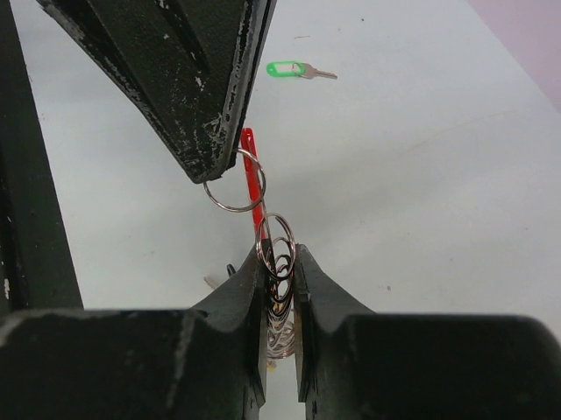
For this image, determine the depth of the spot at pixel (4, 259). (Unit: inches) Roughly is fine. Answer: About 10 inches.
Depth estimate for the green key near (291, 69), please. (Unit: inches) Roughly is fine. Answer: I'd say 17 inches.
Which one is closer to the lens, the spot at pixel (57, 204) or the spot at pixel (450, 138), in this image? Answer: The closer one is the spot at pixel (57, 204).
